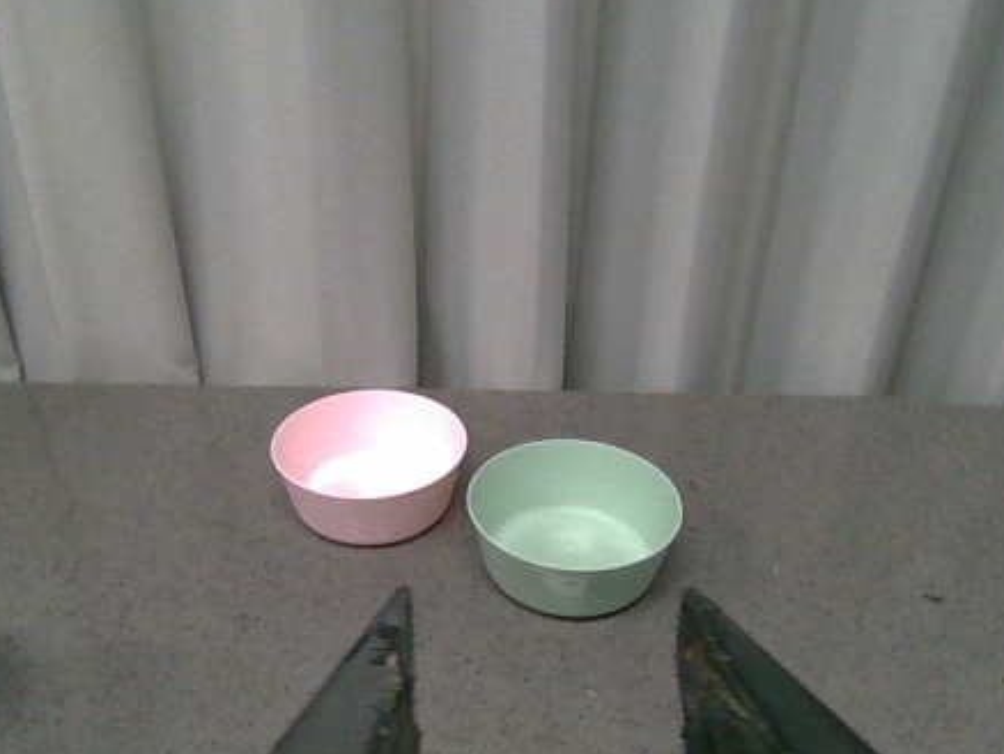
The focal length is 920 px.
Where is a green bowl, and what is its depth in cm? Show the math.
Pixel: (575, 520)
Opposite edges: (476, 528), (678, 528)
Size in the image = 678 - 476 = 202 px
Physical size ~ 11.3 cm
Depth = focal length * physical size / size in the image = 920 * 11.3 / 202 = 51.5 cm
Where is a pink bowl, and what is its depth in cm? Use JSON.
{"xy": [366, 463], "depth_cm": 60.9}
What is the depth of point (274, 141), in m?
0.613
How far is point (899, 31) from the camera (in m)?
0.580
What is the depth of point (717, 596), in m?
0.507
